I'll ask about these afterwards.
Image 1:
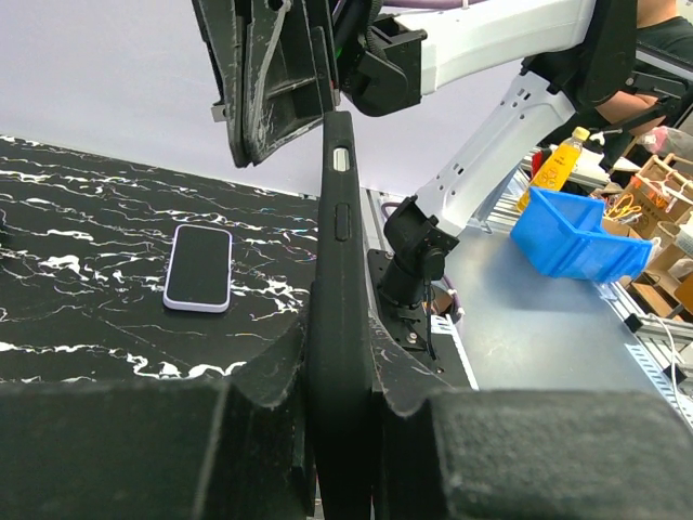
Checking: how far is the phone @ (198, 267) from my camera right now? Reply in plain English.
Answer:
It's roughly 540 millimeters from the lens.
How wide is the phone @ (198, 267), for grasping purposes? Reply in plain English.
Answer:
Around 76 millimeters, I'd say.
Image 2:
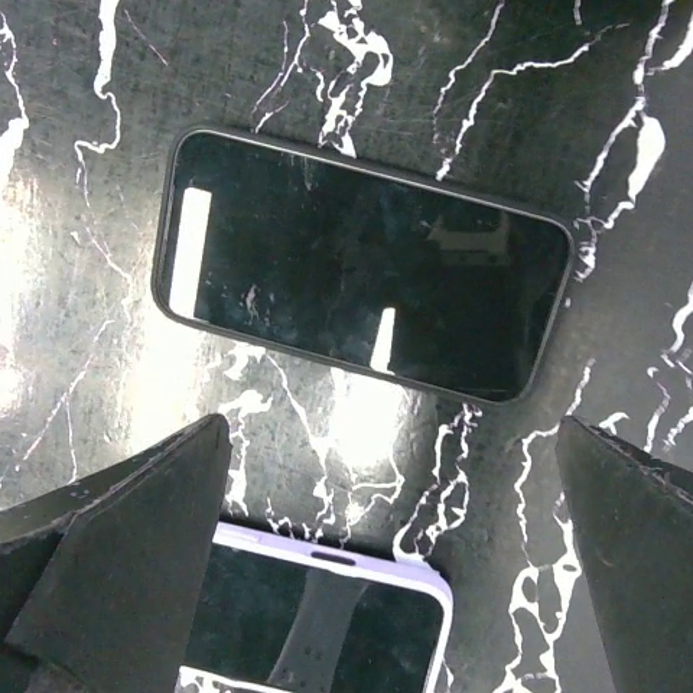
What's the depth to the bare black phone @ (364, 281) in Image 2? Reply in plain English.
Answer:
I'd say 208 millimeters.
